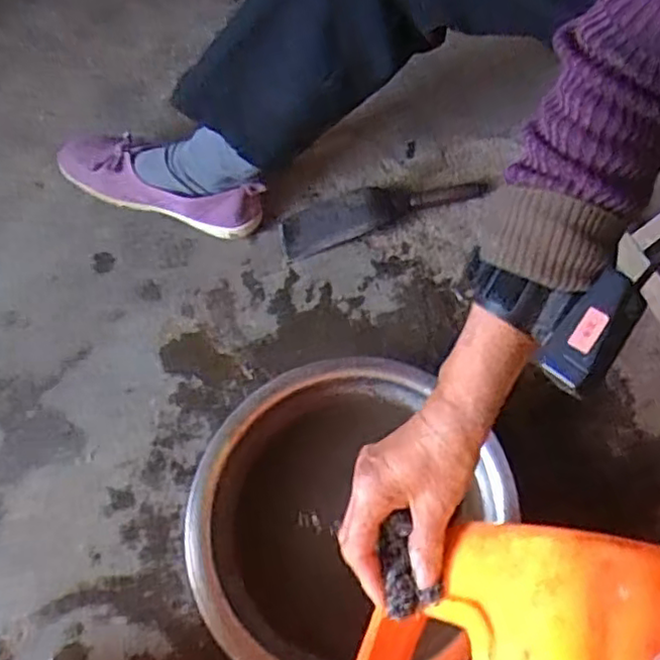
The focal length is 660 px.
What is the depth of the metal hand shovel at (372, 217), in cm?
77.7
